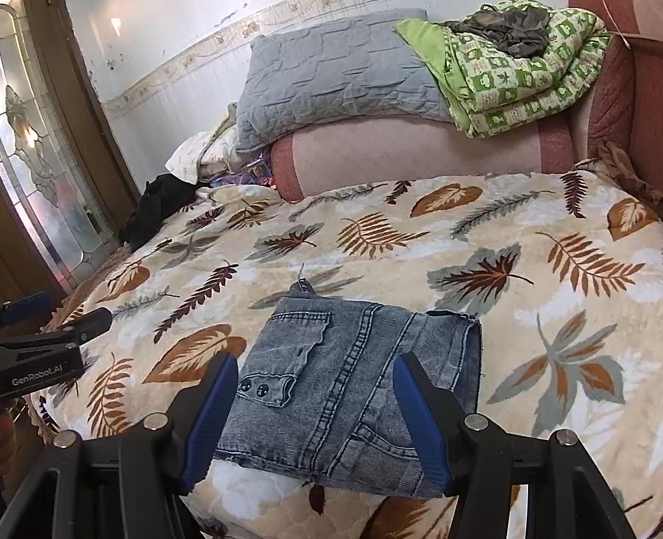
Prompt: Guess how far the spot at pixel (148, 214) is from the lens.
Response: 91 cm

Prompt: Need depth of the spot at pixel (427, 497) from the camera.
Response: 20 cm

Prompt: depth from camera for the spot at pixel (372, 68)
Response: 67 cm

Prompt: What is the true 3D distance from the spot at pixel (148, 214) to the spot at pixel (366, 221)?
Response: 71 cm

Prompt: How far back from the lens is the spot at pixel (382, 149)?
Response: 75 cm

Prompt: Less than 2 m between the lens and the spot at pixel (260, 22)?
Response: Yes

